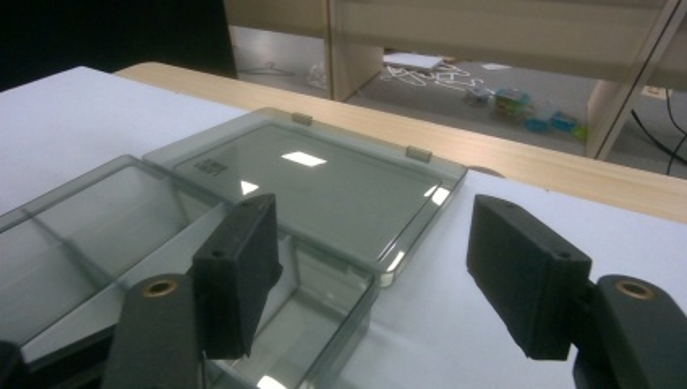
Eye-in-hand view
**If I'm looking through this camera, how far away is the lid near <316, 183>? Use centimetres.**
26.7 centimetres from the camera.

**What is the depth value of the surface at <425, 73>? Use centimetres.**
It's about 216.9 centimetres away.

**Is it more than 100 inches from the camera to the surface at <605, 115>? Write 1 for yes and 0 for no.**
0

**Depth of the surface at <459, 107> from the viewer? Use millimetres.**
Its depth is about 1810 millimetres.

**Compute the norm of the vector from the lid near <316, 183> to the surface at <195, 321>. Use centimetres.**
Around 21.0 centimetres, point to point.

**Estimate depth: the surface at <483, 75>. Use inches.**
I'd say 84.2 inches.

